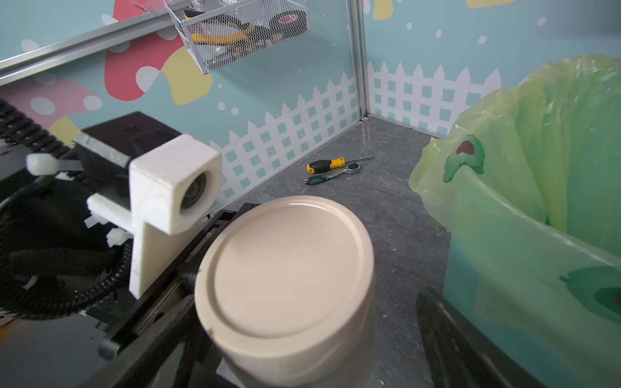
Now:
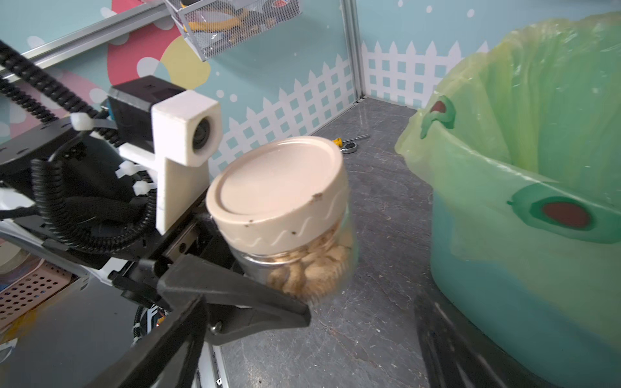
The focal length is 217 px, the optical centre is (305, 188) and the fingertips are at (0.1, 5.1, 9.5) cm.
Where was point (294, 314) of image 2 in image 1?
out of view
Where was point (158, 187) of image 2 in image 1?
[134, 250]
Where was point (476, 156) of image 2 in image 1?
[521, 217]
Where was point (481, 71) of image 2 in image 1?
[511, 108]
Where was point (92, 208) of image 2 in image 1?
[48, 264]
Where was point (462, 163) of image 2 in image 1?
[499, 220]
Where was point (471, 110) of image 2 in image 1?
[501, 152]
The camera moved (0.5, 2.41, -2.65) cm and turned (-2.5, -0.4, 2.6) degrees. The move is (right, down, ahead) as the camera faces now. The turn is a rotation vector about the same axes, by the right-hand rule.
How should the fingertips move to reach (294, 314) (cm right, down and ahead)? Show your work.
Match in image 1: out of view, so can't triangulate
Estimated depth: about 11.5 cm
Right of the camera: about -0.6 cm
Down from the camera: about 6.3 cm
Offset = (right, down, depth) - fingertips = (-0.6, 6.3, 11.5) - (0.1, 5.1, 9.5) = (-0.7, 1.2, 2.0) cm
Would the fingertips close on that exact spot? no
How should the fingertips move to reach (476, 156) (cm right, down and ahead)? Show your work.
Match in image 1: (521, 217)
Lens distortion: small
With the camera's turn undone = (521, 217) rotated by (2.5, 0.4, -2.6) degrees = (524, 198)
Parallax in x = 524 - 476 = 48 px
Pixels from centre = 524 - 305 = 219 px
Depth = (focal length * move right - pixels from centre * move ahead) / parallax = (217 * 0.5 - 219 * (-2.65)) / 48 = (108.5 - (-580.35)) / 48 = 688.85 / 48 = 14.4 cm
Right of the camera = (x - centre x) * depth / focal length = (476 - 305) * 14.4 / 217 = 11.3 cm
Down from the camera = (y - centre y) * depth / focal length = (156 - 188) * 14.4 / 217 = -2.1 cm
Offset = (right, down, depth) - fingertips = (11.3, -2.1, 14.4) - (0.1, 5.1, 9.5) = (11.2, -7.2, 4.9) cm
Would the fingertips close on that exact spot? no
